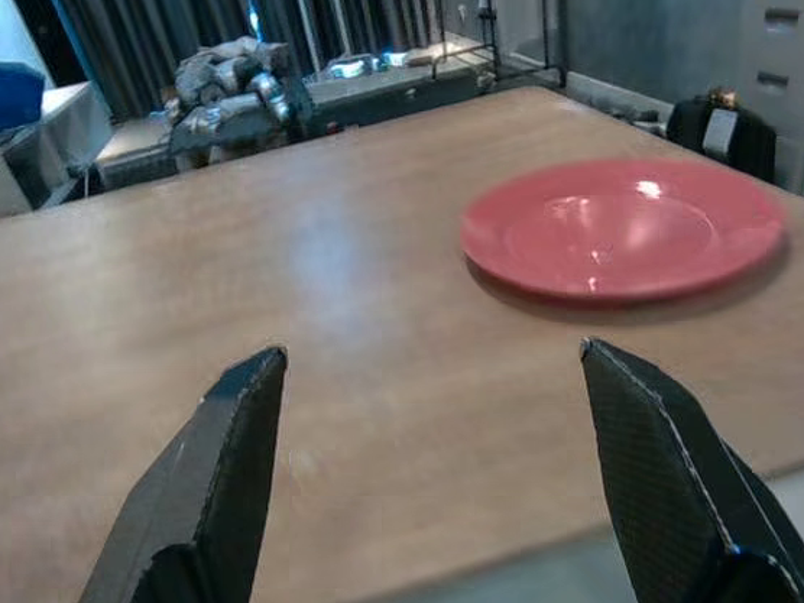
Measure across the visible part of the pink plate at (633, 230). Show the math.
Physical span ≈ 19.4 cm
Endpoints: (462, 230), (783, 230)
Span in the image = 783 − 462 = 321 px
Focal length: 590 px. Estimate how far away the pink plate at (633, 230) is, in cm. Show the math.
Distance = focal length × physical span ÷ span in the image = 590 × 19.4 ÷ 321 = 35.7 cm
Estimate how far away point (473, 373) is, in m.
0.294
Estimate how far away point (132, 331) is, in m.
0.410
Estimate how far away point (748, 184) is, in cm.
38.9
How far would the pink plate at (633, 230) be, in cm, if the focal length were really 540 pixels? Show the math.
Distance = focal length × physical span ÷ span in the image = 540 × 19.4 ÷ 321 = 32.6 cm
